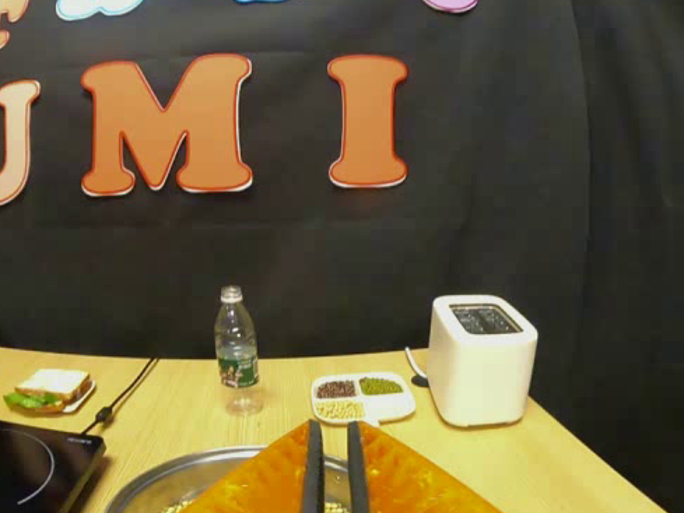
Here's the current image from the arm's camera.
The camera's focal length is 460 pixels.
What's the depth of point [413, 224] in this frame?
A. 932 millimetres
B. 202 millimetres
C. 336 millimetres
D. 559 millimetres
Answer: A
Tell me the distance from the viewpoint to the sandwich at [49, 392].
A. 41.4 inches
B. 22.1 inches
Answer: B
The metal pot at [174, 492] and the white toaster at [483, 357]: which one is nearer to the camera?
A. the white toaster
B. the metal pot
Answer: B
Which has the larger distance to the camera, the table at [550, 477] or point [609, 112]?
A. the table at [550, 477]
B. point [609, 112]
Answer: B
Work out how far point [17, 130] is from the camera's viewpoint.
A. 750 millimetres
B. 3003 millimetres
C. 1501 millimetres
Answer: A
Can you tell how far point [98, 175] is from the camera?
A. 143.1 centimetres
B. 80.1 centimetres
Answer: B
